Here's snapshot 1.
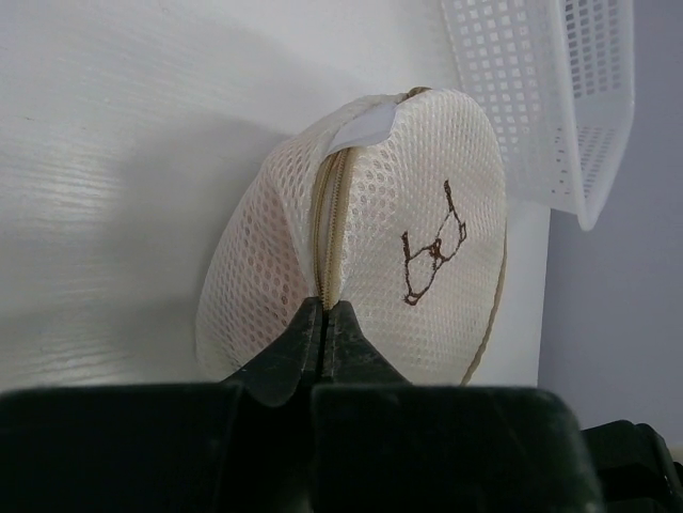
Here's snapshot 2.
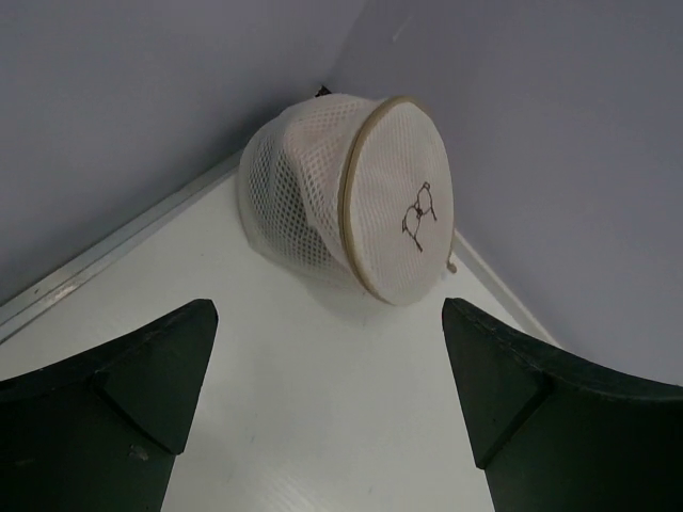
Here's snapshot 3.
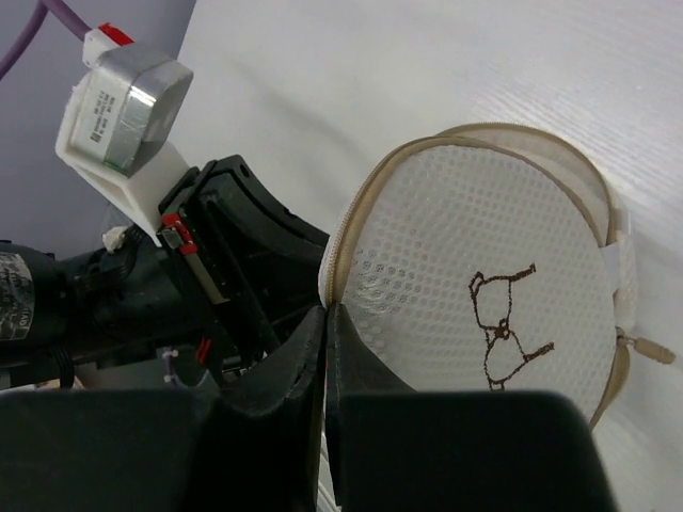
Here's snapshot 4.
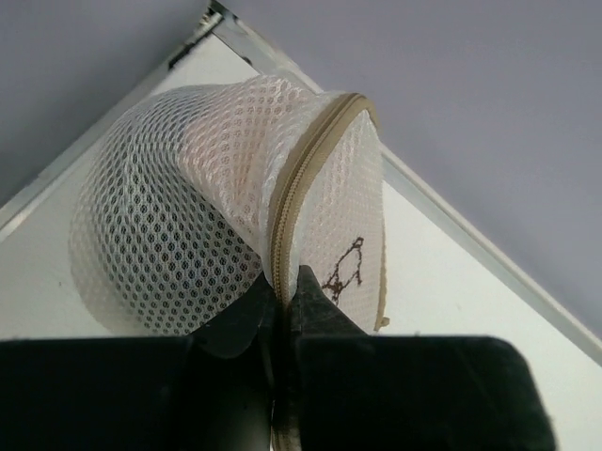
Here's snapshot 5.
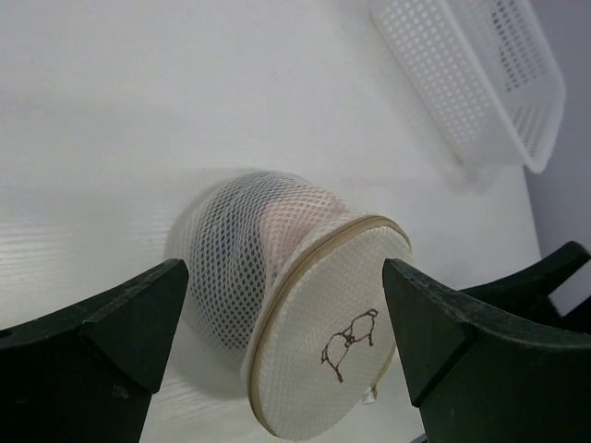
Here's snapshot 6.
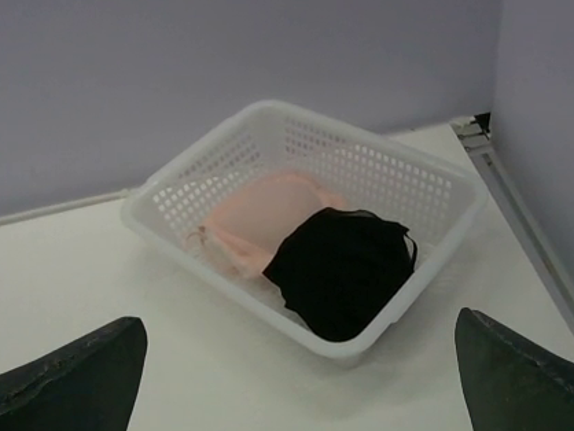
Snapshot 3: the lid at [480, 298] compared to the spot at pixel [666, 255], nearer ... the lid at [480, 298]
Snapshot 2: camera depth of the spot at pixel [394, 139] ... 303 mm
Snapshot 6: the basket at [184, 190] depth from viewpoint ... 679 mm
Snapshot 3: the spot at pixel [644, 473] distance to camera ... 231 mm
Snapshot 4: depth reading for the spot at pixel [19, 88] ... 181 mm
